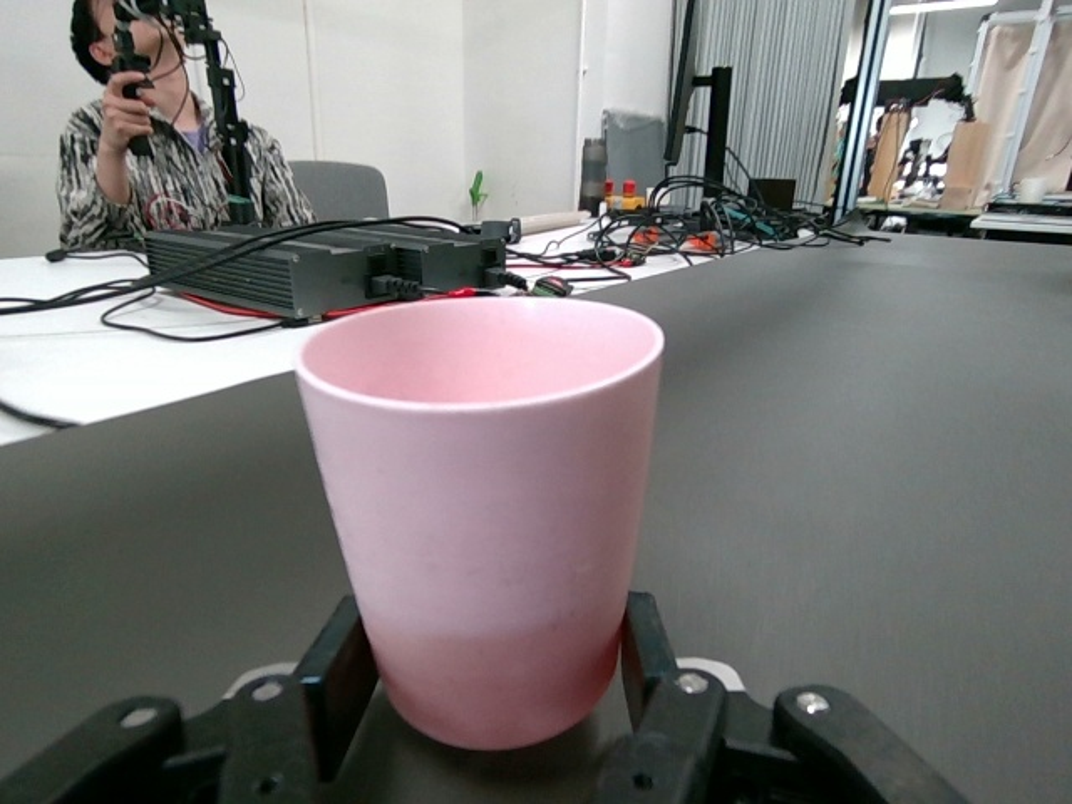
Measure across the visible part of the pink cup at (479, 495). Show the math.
Actual span ≈ 9.6 cm
Opposite edges: (479, 298), (479, 747)
Apparent span = 747 - 298 = 449 px
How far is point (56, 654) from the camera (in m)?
0.170
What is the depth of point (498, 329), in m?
0.153
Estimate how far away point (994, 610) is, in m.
0.197
